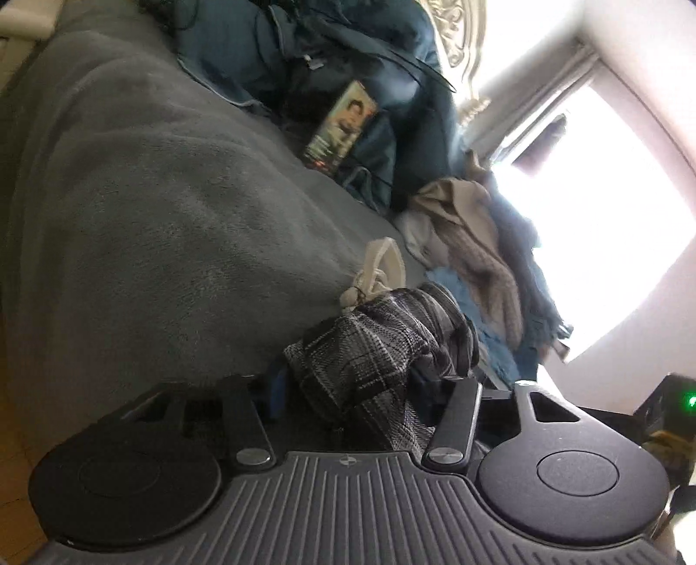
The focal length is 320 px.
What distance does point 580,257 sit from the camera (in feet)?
7.73

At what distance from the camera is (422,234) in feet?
1.89

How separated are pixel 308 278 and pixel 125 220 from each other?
10.6cm

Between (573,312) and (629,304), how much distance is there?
657 millimetres

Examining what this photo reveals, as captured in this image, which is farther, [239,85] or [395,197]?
[395,197]

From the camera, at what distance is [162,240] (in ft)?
0.43

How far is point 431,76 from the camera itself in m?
0.58

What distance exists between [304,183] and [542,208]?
2.65 m

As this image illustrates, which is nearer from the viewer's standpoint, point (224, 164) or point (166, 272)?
point (166, 272)

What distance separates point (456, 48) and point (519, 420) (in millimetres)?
1446

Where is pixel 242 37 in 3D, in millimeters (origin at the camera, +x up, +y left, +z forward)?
(341, 147, 336)

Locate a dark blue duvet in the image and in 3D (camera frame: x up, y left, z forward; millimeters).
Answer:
[270,48], at (346, 116, 376)

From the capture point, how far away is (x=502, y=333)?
568mm

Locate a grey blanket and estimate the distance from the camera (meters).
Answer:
(144, 209), 0.134 meters

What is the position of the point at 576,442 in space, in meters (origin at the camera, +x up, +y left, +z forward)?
(-0.037, -0.053, 0.056)

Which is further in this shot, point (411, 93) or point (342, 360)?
point (411, 93)

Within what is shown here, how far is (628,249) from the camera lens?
206.0 cm

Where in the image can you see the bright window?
(596, 196)

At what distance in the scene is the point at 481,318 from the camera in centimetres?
55.6

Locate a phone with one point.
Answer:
(342,124)

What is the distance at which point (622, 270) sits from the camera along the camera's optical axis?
216.2 centimetres
